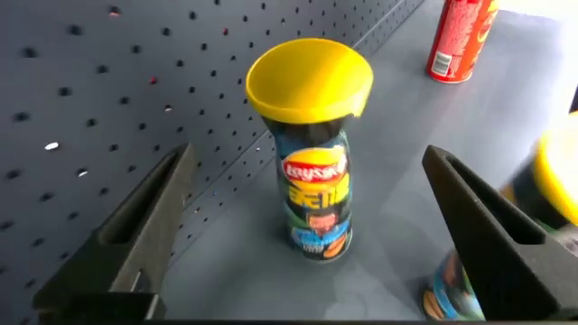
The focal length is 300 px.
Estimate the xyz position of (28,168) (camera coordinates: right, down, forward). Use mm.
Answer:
(-172, 1, 194)

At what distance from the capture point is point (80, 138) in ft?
0.692

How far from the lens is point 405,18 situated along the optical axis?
59.6 cm

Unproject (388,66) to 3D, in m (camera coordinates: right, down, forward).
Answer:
(0.167, -0.169, 0.500)

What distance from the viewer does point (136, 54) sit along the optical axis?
0.217 metres

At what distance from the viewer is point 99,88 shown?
0.680ft

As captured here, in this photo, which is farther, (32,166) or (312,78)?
(32,166)

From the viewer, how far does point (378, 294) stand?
10.68 inches

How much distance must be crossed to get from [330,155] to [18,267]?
0.235 metres

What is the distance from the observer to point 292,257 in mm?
309

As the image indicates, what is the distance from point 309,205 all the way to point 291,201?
15mm

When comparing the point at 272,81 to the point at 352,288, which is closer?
the point at 272,81

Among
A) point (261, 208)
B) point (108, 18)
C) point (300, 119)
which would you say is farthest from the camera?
point (261, 208)

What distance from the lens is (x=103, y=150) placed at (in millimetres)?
226

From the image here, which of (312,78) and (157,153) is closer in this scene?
(312,78)

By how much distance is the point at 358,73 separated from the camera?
155 millimetres

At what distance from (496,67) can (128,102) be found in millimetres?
513

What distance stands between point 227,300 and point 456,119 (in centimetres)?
36.2

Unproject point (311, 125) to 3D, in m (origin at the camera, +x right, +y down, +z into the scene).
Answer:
(0.011, -0.021, 0.154)

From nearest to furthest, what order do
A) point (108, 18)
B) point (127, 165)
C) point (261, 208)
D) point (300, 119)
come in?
point (300, 119) < point (108, 18) < point (127, 165) < point (261, 208)

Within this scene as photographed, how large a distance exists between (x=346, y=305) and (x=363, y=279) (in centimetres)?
3.0

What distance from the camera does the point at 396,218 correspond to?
1.043 ft

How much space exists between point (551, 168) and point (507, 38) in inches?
21.17
